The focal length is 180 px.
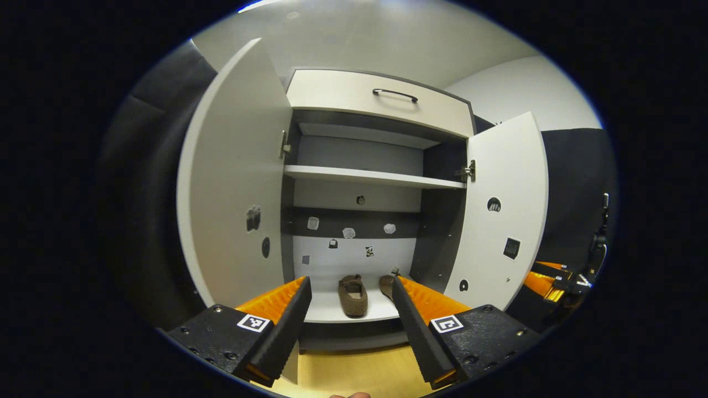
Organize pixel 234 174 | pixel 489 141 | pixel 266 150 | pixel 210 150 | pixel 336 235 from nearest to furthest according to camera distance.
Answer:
pixel 210 150 → pixel 234 174 → pixel 266 150 → pixel 489 141 → pixel 336 235

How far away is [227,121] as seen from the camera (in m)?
0.11

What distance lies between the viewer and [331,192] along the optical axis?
2.064 feet

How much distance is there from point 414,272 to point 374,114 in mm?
681

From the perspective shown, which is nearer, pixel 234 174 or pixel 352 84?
pixel 234 174

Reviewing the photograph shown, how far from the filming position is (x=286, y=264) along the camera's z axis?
0.49 m

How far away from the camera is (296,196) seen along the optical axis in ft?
1.98

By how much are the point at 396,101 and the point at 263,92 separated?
1.048 ft

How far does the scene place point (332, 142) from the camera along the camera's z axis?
2.011ft

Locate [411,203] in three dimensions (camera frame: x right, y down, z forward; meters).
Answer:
(0.238, 0.009, 0.697)

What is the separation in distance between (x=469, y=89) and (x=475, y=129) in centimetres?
199.8

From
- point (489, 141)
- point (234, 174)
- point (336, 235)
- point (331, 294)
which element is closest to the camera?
point (234, 174)

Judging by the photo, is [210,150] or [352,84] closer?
[210,150]

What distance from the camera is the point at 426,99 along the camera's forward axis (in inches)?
14.78

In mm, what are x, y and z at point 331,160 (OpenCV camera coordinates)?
(-80, -170, 616)

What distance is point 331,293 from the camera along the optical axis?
529 mm

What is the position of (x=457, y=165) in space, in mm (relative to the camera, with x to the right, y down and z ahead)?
(314, -126, 459)

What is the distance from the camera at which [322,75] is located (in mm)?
331

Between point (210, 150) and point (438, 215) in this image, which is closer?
point (210, 150)

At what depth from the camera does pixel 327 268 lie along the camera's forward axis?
640mm

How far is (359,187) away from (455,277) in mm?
480

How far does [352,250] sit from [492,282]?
1.648ft

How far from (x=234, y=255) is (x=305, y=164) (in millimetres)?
504
